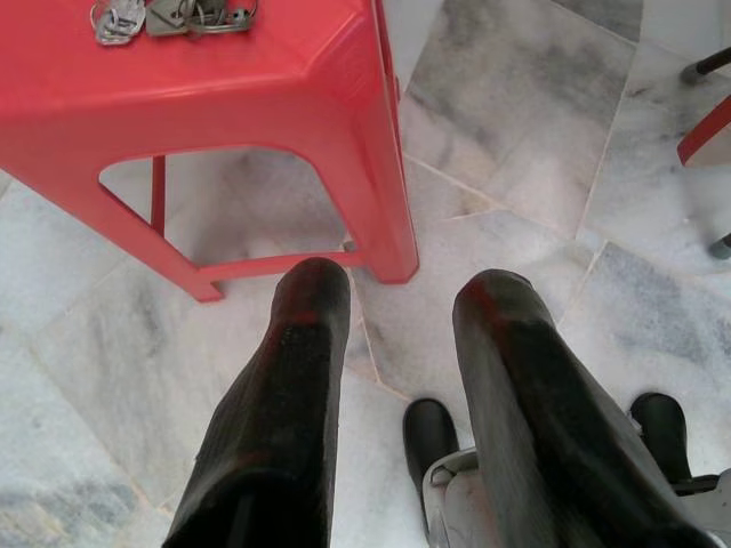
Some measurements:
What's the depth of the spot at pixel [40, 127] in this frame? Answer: 26.5 centimeters
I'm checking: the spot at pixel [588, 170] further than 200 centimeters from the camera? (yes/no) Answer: No
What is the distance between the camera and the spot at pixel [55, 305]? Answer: 70.7 centimeters
